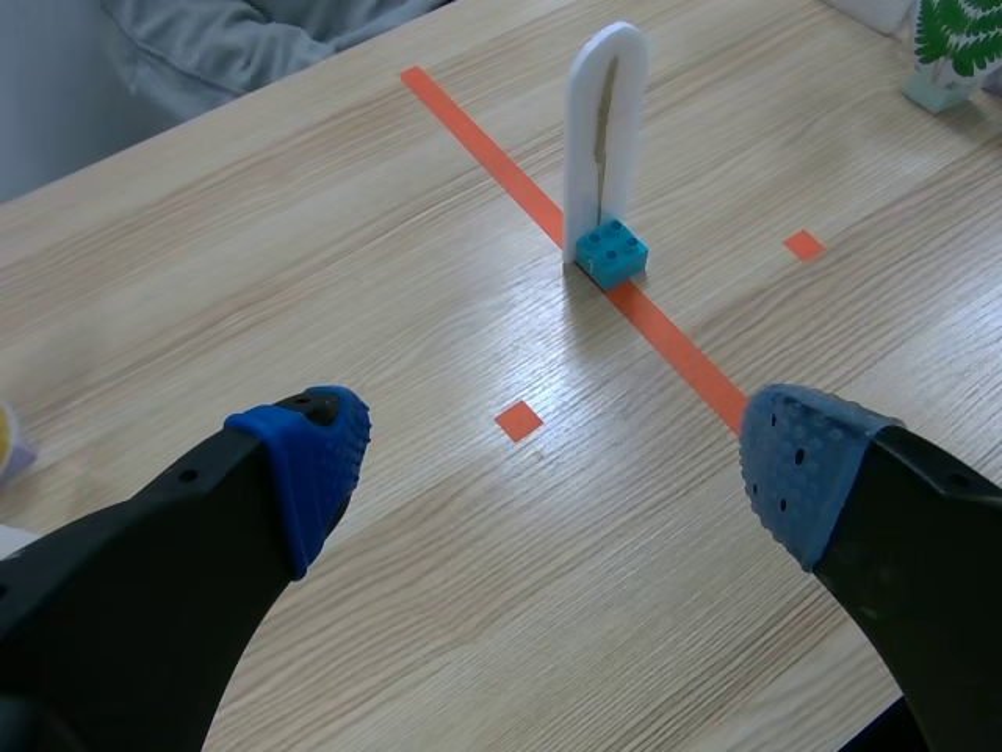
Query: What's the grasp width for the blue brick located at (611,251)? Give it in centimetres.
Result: 3.8
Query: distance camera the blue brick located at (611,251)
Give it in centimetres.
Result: 37.1
